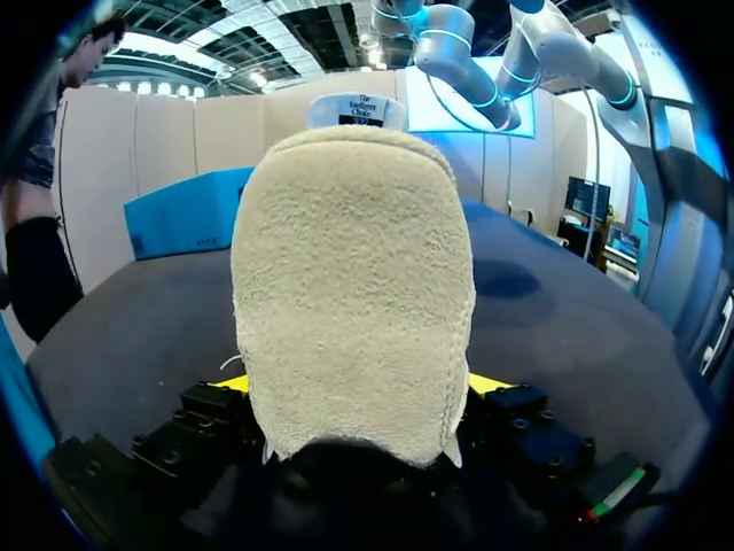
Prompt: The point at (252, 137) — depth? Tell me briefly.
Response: About 7.1 ft from the camera.

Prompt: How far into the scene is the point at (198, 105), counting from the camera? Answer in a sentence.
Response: I'd estimate 5.0 ft.

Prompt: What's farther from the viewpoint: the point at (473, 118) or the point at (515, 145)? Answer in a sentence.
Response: That's the point at (515, 145).

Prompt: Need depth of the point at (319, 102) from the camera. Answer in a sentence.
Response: It's 0.5 ft away.

